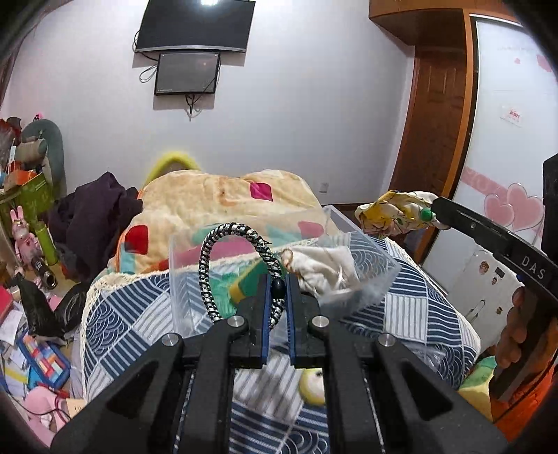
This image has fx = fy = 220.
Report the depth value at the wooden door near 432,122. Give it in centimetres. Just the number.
149.9
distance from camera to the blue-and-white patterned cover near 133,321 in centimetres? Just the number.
21.0
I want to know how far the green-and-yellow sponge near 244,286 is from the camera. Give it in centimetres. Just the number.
20.3
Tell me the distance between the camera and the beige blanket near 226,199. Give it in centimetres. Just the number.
68.6
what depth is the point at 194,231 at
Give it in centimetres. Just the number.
26.7
